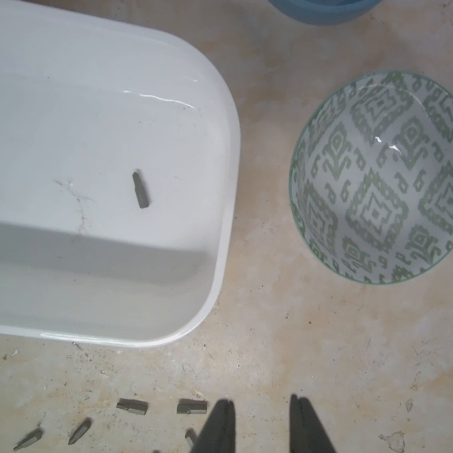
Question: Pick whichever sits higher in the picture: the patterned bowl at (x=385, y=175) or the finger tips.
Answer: In the picture, the patterned bowl at (x=385, y=175) appears higher than the finger tips.

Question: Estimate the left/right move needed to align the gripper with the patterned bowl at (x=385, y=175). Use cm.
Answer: From here, 8.6 cm right.

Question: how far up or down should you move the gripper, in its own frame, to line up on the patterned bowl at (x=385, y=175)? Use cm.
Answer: Go 2.4 cm up.

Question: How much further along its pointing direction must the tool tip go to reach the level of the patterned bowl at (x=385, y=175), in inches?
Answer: 6.2 in more.

